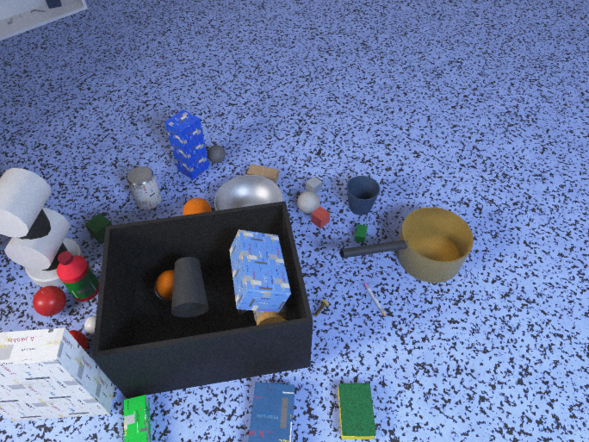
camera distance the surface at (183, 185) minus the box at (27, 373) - 0.6 m
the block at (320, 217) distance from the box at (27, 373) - 0.8 m
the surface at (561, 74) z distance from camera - 1.7 m
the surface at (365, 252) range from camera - 1.1 m
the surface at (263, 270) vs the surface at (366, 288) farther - the surface at (366, 288)
